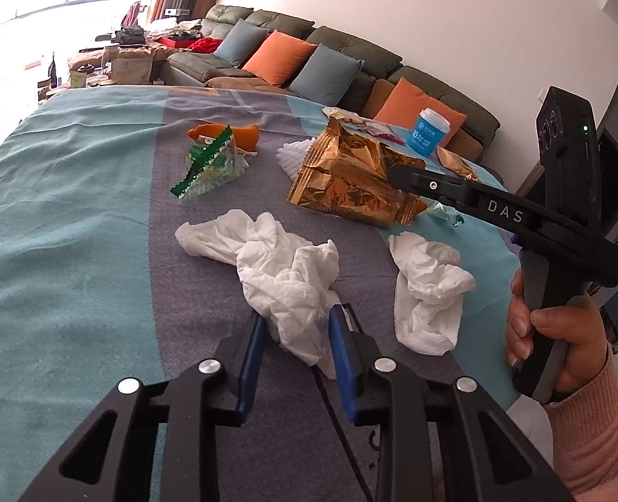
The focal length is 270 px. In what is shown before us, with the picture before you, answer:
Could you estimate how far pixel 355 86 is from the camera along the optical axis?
139.2cm

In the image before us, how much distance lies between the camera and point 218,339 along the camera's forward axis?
0.115 meters

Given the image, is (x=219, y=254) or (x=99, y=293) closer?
(x=99, y=293)

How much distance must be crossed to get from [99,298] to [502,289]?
34.5 centimetres

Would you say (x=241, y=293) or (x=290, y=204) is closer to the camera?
(x=241, y=293)

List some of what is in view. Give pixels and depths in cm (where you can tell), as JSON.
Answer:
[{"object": "worktop", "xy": [49, 268]}, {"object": "big crumpled tissue", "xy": [276, 268], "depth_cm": 12.7}]

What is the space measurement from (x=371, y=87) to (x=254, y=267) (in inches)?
65.15

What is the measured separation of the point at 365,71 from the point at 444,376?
5.703 ft

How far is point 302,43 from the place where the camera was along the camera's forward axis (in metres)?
1.410

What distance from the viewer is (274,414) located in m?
0.101

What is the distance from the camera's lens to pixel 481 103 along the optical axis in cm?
123.4

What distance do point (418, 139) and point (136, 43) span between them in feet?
9.069

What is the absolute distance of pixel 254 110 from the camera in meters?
0.303

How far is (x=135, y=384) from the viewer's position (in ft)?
0.203

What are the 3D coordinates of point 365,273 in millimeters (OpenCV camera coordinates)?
(38, 15, 181)

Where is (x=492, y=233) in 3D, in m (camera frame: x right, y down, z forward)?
(0.269, -0.024, 0.335)

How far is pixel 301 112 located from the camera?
0.351 meters

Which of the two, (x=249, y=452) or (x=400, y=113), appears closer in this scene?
(x=249, y=452)
